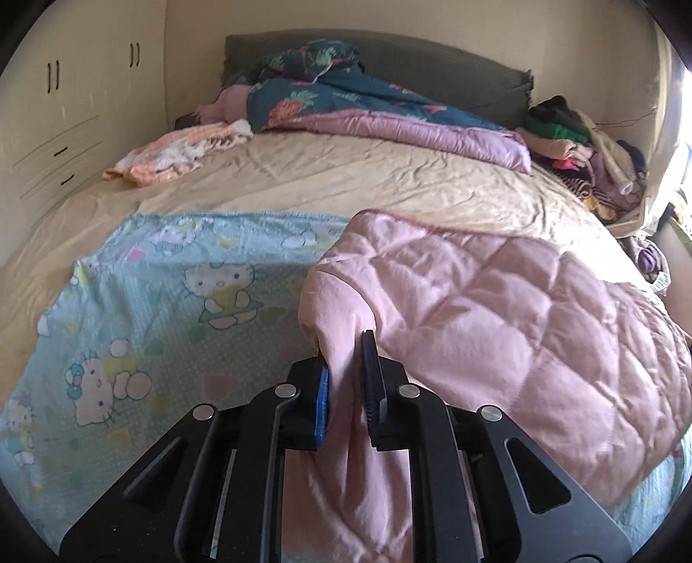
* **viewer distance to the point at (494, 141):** 87.2 centimeters
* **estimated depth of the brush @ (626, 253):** Can't see any brush
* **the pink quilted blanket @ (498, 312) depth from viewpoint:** 15.7 centimeters
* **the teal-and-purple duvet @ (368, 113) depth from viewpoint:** 85.3 centimeters
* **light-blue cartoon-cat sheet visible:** Yes
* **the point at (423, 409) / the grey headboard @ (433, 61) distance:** 190.4 centimeters
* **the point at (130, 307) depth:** 23.5 centimeters
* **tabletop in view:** No
